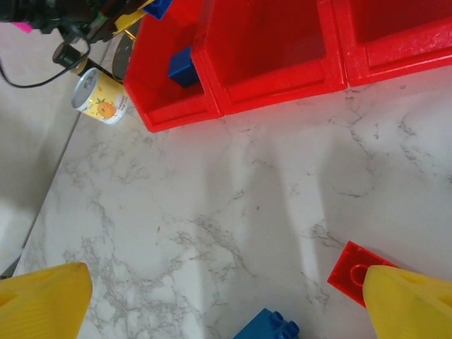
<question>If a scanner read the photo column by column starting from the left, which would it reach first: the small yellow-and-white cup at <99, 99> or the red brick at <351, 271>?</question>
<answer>The small yellow-and-white cup</answer>
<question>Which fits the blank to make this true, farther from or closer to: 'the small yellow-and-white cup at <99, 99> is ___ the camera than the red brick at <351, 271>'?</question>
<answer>Farther from</answer>
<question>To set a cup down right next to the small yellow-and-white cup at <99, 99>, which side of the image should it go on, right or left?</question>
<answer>Left</answer>
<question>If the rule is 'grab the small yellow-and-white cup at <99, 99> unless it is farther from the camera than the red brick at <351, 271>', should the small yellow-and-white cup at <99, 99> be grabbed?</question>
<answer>No</answer>
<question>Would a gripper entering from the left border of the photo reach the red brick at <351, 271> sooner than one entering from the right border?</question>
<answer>No</answer>
